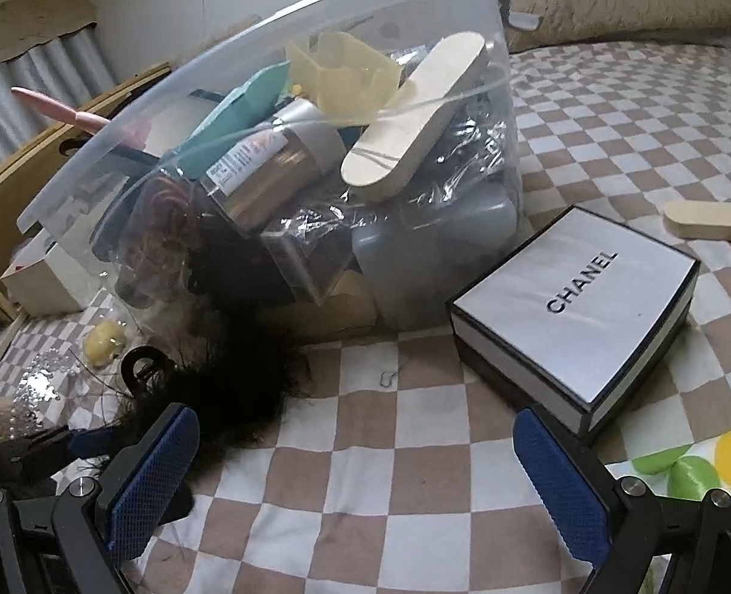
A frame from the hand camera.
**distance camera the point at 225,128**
Estimated at 19.9cm.

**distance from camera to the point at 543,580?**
Roughly 11.0cm.

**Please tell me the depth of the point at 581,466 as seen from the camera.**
The camera is 7.2cm from the point at 581,466.

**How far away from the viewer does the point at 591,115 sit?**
About 37.5cm from the camera.

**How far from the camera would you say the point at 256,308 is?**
About 24.8cm.

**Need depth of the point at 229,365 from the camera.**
Somewhere near 24.9cm.

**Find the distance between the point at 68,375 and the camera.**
About 35.0cm from the camera.

